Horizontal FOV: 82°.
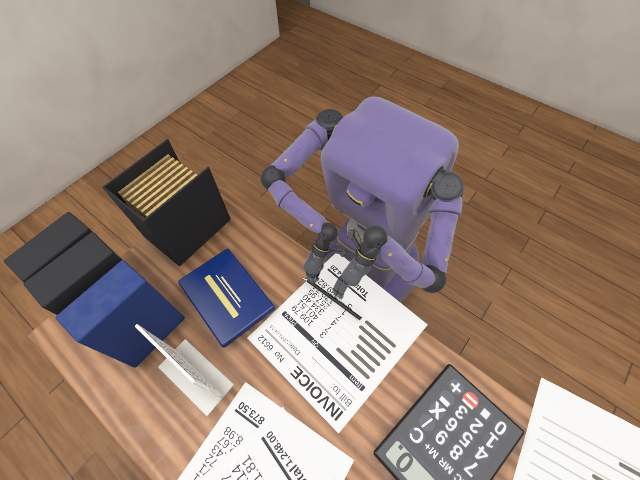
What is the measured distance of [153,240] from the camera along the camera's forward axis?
1458mm

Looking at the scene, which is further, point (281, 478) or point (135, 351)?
point (135, 351)

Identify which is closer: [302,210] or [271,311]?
[302,210]

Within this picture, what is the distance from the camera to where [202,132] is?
9.796ft

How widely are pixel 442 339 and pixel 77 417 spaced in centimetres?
201.8

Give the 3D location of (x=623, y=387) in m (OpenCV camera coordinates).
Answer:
(1.612, 0.783, 1.954)

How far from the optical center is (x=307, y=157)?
1377 millimetres

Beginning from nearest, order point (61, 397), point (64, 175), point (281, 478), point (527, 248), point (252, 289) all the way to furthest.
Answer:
point (281, 478) < point (252, 289) < point (61, 397) < point (527, 248) < point (64, 175)

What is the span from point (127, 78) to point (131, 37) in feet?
0.91

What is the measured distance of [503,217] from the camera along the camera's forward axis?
98.81 inches

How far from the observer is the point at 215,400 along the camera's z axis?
4.141 feet

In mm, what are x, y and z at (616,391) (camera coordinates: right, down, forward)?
(1567, 801, 1945)

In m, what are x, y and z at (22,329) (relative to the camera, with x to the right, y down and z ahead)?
(-1.768, 0.532, 2.187)

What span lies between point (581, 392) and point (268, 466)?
1.74 meters

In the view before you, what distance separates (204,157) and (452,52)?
7.698 feet

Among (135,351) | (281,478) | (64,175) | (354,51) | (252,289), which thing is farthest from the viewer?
(354,51)

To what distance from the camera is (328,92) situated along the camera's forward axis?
3.20 m

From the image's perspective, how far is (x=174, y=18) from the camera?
105.77 inches

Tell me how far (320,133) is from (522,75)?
99.87 inches

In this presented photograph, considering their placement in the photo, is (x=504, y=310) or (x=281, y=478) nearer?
(x=281, y=478)

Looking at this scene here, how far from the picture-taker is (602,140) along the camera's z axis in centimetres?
284.6

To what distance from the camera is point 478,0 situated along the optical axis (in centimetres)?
284.5

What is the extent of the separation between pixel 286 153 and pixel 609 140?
9.293ft
